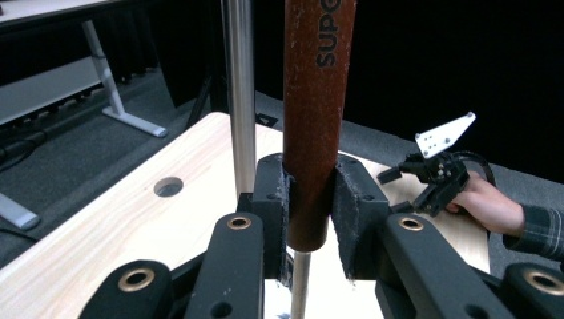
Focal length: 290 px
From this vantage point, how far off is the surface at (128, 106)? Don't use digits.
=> one thousand seven hundred ninety-five millimetres
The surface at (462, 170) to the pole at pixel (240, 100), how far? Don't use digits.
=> three hundred sixty-five millimetres
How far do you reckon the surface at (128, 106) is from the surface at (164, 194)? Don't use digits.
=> one thousand five hundred sixty millimetres
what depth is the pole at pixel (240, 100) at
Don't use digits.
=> one hundred ninety-five millimetres
